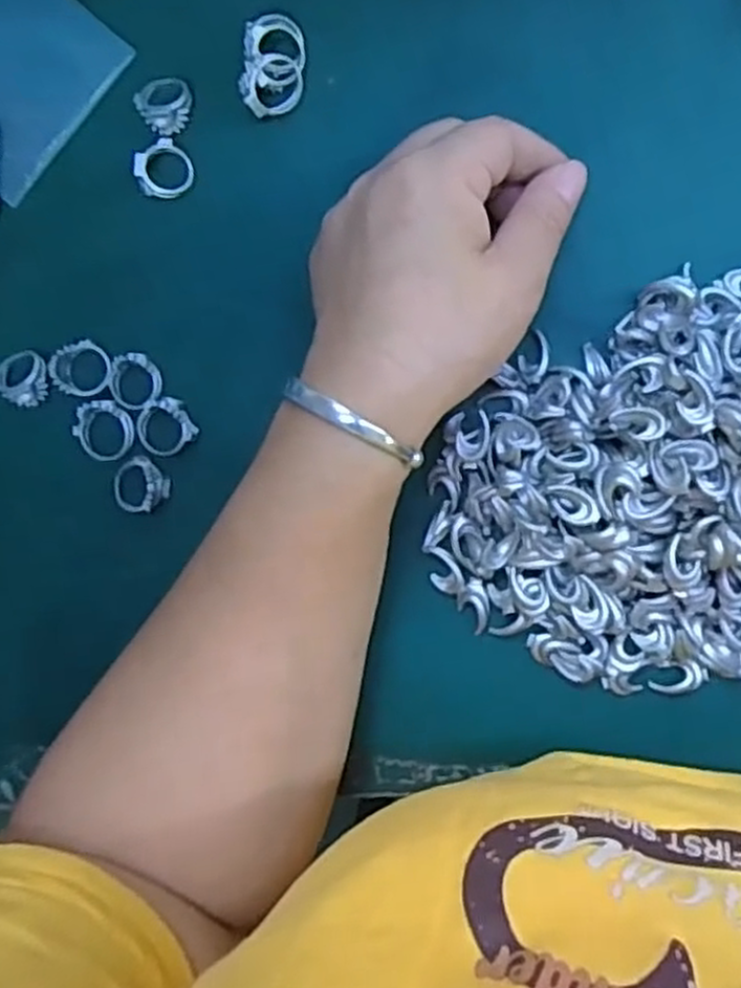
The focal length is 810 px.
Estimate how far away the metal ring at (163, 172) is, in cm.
31.4
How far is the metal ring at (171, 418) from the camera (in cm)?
31.5
